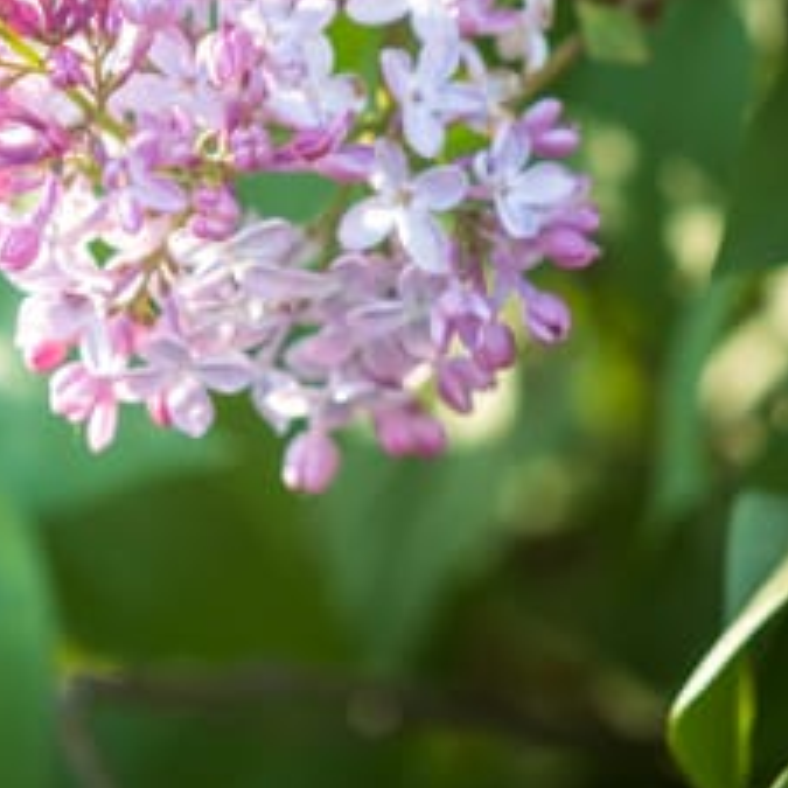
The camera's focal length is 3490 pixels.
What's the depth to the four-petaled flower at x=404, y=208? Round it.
0.41 m

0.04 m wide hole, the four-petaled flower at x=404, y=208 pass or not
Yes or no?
yes

